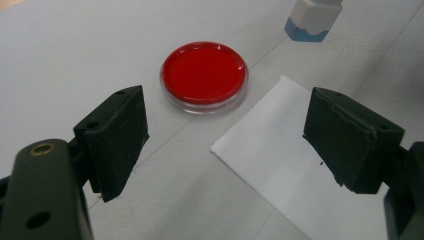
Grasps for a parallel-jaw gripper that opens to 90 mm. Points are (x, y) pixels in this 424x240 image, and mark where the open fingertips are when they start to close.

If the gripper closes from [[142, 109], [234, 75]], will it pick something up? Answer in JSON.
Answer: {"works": false, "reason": "finger_hits_object"}

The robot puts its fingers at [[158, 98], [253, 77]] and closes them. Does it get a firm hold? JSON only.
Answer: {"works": true}

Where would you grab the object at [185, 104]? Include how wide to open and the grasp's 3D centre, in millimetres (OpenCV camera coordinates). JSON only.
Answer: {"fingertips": [[156, 82], [252, 78]], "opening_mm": 90, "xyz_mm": [-7, -38, 205]}

